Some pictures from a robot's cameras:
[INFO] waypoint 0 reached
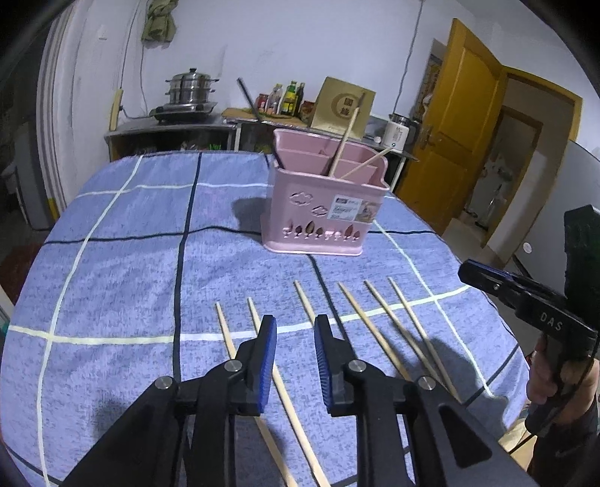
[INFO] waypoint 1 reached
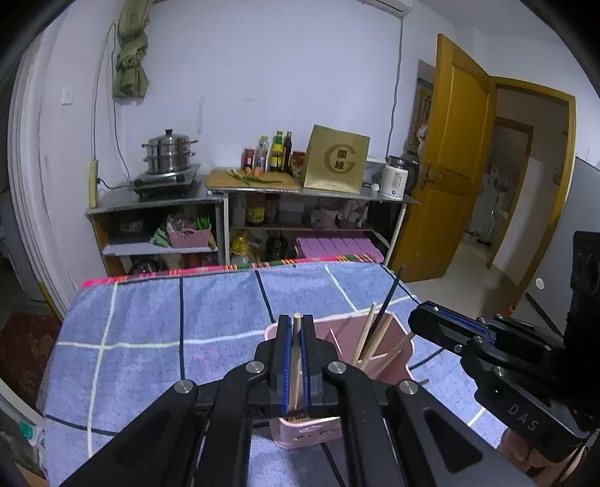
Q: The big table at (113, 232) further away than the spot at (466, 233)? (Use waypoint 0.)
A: No
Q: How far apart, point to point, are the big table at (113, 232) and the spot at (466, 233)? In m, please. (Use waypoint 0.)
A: 3.495 metres
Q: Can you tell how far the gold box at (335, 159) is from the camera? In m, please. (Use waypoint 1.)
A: 1.008 metres
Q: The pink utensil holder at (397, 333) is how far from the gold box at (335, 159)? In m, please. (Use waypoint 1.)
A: 0.961 metres
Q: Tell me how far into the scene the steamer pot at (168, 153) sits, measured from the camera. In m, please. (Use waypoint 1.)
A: 0.903 metres
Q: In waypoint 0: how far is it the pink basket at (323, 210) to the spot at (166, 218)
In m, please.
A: 0.227 metres
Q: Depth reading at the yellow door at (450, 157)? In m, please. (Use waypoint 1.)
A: 1.203 metres
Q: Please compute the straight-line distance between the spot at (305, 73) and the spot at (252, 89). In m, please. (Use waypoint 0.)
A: 0.366 metres
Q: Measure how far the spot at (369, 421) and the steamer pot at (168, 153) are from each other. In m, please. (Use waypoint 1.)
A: 1.212 metres
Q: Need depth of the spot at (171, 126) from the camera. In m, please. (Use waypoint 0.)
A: 0.850 metres
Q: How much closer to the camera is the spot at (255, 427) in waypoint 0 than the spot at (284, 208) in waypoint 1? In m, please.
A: 1.281 metres
